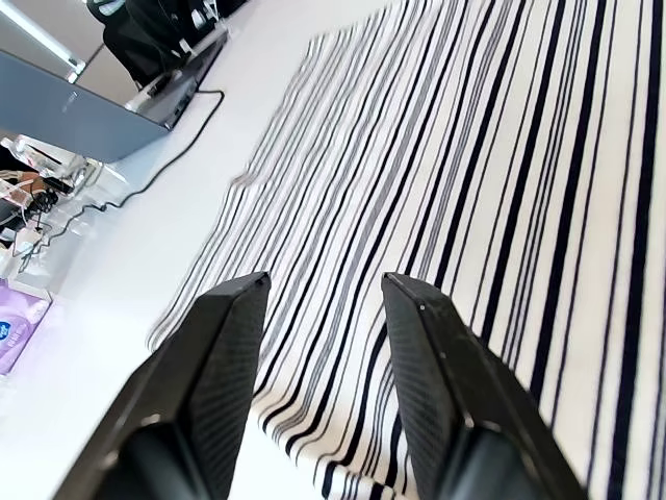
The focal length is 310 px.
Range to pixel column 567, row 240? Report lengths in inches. Roughly 4.8 in.
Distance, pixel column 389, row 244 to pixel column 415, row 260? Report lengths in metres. approx 0.021 m
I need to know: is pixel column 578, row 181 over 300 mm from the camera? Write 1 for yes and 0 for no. 0
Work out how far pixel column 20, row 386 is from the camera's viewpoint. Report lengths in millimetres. Depth: 419 mm.
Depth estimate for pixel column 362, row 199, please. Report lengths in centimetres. 20.5 cm, roughly.
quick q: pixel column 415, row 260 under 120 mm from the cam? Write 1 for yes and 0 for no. 0
